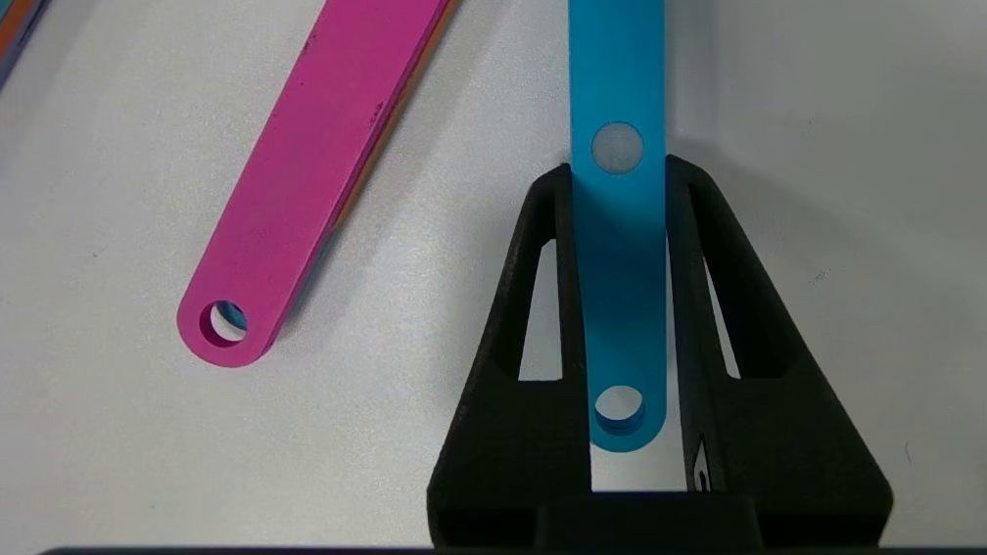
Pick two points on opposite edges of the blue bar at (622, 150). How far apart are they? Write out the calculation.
Real size ≈ 1.8 cm
Endpoints: (571, 152), (666, 150)
Size in pixels = √((666 − 571)² + (152 − 150)²) = 95 px
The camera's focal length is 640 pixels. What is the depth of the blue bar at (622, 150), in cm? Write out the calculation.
Distance = focal length × real size ÷ size in pixels = 640 × 1.8 ÷ 95 = 12.1 cm
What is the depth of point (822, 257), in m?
0.14
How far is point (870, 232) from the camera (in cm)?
13.6
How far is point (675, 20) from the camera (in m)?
0.13
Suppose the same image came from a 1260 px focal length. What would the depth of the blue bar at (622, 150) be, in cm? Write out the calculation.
Distance = focal length × real size ÷ size in pixels = 1260 × 1.8 ÷ 95 = 23.9 cm
